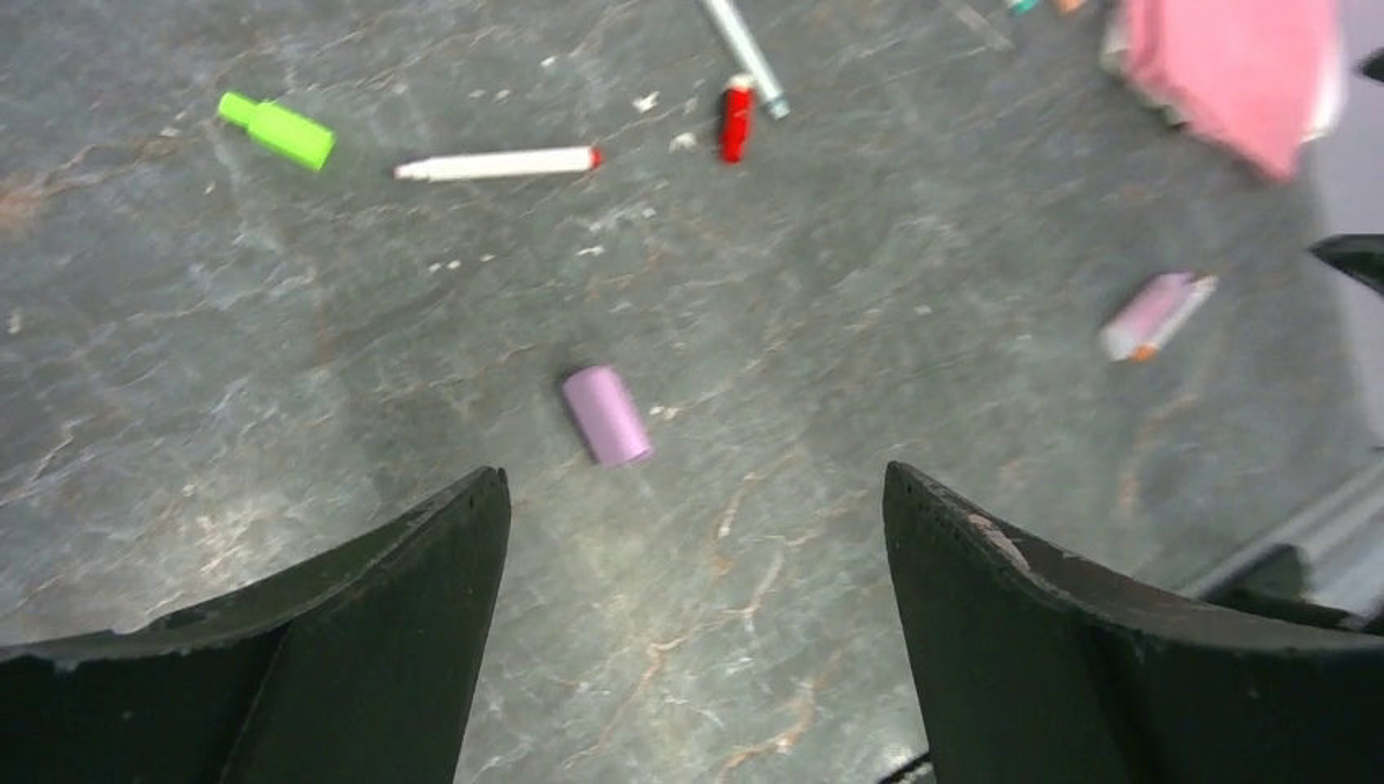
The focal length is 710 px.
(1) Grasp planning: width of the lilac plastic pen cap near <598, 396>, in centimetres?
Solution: 2.5 cm.
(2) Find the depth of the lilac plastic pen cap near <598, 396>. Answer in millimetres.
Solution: 284 mm.
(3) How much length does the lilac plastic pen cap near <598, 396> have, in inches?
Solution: 1.6 in.
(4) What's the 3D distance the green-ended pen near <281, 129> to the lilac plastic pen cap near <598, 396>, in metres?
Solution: 0.148 m.
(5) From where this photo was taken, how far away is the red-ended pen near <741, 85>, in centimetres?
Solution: 33.2 cm.
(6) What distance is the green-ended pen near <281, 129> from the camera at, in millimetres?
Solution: 250 mm.
